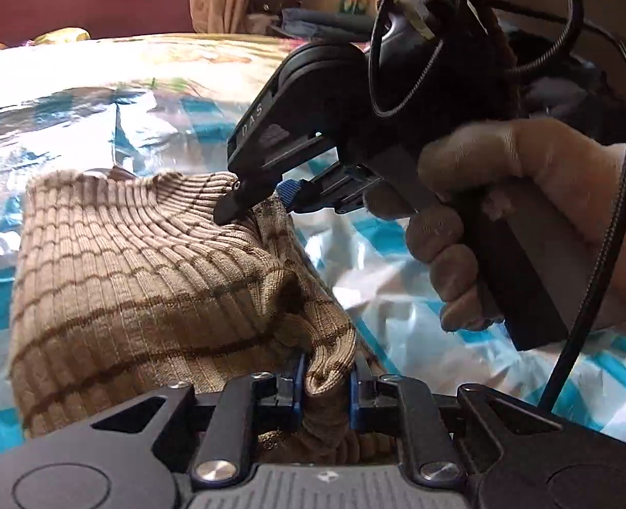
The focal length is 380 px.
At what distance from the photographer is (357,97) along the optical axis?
0.148 meters

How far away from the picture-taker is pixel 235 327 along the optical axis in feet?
0.517

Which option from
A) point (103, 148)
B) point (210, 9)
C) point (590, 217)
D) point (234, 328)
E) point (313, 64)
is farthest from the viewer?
point (210, 9)

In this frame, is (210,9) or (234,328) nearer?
(234,328)

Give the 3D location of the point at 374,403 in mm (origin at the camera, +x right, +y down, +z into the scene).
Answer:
(16, 40, 96)

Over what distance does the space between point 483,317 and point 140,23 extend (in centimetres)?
217.9

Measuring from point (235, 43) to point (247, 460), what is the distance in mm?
1185

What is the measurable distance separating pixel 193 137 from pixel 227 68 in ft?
1.449

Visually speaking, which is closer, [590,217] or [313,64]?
[590,217]

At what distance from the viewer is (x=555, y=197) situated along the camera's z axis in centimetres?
11.3

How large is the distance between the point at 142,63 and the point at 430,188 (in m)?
0.782

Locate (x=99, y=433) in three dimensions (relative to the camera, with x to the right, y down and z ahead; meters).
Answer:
(-0.044, 0.036, 0.063)

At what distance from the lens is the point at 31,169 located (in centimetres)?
32.1

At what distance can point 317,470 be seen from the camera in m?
0.059

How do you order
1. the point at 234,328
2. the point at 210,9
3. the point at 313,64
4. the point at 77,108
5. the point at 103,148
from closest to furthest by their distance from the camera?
1. the point at 313,64
2. the point at 234,328
3. the point at 103,148
4. the point at 77,108
5. the point at 210,9

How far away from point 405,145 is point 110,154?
33.8 cm

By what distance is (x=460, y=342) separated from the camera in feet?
0.787

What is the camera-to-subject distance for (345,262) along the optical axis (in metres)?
0.313

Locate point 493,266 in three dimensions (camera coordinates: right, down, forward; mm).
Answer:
(68, 4, 133)

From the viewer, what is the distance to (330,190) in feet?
0.778

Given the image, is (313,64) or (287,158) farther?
(287,158)

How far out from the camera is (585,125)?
0.537 m

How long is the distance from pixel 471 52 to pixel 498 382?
19.0cm
